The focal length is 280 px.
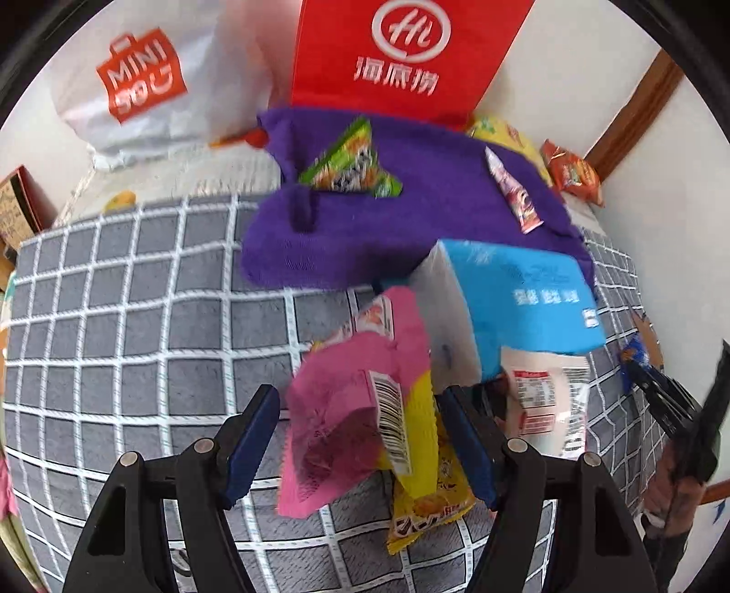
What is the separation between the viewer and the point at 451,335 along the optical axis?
15.4 cm

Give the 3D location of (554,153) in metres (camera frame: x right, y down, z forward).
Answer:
(0.392, -0.330, 0.392)

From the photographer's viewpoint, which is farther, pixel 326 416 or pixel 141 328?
pixel 141 328

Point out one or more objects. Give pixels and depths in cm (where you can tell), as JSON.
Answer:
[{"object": "pink snack bag", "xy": [346, 419], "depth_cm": 9.5}, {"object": "white Miniso bag", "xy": [141, 77]}, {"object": "yellow packet", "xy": [429, 507], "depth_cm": 11.4}, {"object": "blue tissue pack", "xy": [515, 300], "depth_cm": 14.8}]

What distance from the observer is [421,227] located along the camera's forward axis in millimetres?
231

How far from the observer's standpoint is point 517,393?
121mm

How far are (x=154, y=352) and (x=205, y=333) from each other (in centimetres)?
3.8

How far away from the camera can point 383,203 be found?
233mm

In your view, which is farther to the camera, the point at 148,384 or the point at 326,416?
the point at 148,384

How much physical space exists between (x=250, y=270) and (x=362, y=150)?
12.2 cm

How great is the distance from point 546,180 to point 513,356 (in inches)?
15.79

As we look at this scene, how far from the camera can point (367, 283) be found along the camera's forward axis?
0.637ft

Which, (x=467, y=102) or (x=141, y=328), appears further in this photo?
(x=467, y=102)

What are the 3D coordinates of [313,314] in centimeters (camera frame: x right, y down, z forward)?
(-3.0, -0.1, 18.0)

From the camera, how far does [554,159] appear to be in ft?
1.289

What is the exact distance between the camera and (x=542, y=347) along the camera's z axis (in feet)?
0.466

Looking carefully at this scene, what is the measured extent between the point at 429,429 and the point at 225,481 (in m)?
0.069

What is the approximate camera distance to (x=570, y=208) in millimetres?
375
